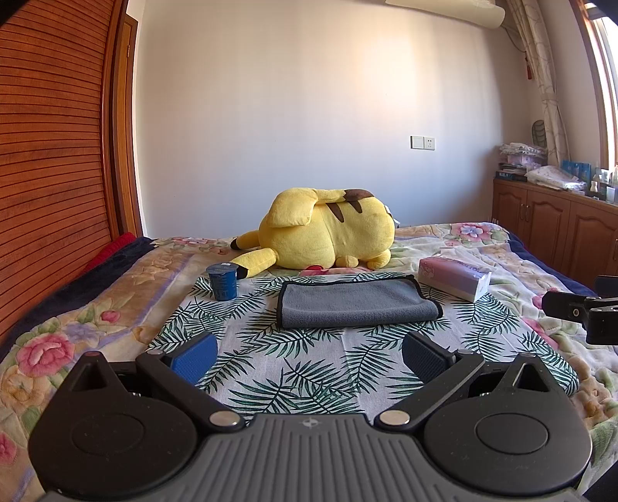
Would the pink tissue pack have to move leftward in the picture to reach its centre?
yes
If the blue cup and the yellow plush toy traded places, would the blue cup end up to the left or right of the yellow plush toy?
right
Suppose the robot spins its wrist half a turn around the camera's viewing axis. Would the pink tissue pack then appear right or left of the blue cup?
left
